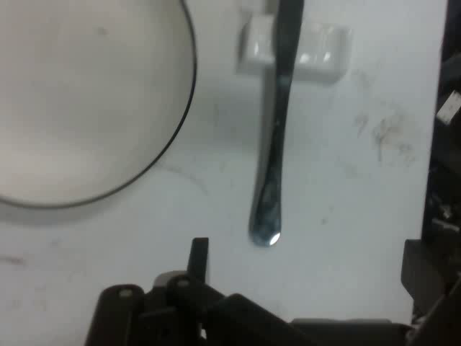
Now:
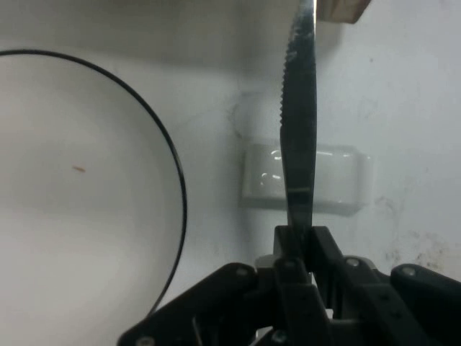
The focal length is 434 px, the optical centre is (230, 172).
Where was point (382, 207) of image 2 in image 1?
[357, 78]
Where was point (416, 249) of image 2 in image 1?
[382, 114]
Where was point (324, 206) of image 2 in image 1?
[309, 74]
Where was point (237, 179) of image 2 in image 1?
[236, 47]
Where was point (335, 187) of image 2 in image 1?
[320, 56]
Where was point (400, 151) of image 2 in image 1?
[378, 31]
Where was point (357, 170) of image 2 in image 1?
[340, 42]
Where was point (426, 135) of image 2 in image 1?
[401, 19]
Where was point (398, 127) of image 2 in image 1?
[378, 10]
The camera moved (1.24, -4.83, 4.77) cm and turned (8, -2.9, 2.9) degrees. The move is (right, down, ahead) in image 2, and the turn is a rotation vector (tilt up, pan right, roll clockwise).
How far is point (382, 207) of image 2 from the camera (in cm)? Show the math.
Same point in image 1: (357, 78)
Lens distortion: small
With the camera's turn undone = (357, 78) rotated by (-8, 2.9, -2.9) degrees = (375, 132)
Disparity in y = 132 - 207 = -75 px
Pixels from centre = 132 - 172 = -40 px
Depth = (focal length * move down - pixels from centre * move ahead) / disparity = (434 * (-4.83) - (-40) * 4.77) / (-75) = (-2096.22 - (-190.8)) / (-75) = -1905.42 / (-75) = 25.4 cm
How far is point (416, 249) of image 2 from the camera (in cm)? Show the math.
Same point in image 1: (382, 114)
Lens distortion: small
With the camera's turn undone = (382, 114) rotated by (-8, 2.9, -2.9) degrees = (404, 166)
Disparity in y = 166 - 249 = -83 px
Pixels from centre = 166 - 172 = -6 px
Depth = (focal length * move down - pixels from centre * move ahead) / disparity = (434 * (-4.83) - (-6) * 4.77) / (-83) = (-2096.22 - (-28.62)) / (-83) = -2067.6 / (-83) = 24.9 cm
